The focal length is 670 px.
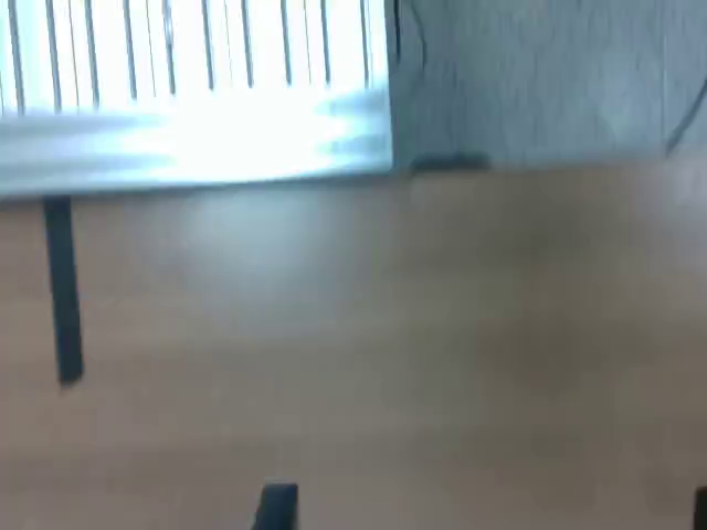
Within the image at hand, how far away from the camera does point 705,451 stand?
1.878 feet

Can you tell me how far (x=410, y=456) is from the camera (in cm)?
58.4

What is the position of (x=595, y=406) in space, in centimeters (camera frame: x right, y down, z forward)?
(20.6, 11.8, 57.5)

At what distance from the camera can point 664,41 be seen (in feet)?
3.816

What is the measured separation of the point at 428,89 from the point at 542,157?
0.763 ft

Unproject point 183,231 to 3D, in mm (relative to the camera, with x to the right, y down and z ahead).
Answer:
(-146, -31, 585)

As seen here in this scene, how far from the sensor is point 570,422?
577 millimetres

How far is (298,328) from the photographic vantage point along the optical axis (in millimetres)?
584

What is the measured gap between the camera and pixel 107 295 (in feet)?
1.937

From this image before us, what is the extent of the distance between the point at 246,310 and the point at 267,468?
0.455ft

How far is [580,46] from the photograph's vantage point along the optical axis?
1.169 meters

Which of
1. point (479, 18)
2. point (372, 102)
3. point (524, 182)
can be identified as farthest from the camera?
point (479, 18)

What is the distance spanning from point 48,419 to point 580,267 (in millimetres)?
478

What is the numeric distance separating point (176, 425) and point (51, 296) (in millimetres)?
156

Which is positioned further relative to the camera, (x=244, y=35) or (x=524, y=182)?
(x=524, y=182)

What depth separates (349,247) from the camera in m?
0.580

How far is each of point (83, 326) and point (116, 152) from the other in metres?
0.167

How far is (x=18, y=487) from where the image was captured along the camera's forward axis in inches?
23.62

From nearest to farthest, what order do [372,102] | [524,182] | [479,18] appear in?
[372,102]
[524,182]
[479,18]

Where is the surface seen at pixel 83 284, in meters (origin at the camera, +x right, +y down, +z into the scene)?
(-0.234, 0.015, 0.591)

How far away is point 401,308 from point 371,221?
0.261 ft

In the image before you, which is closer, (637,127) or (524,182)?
(524,182)

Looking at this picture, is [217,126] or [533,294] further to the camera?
[533,294]
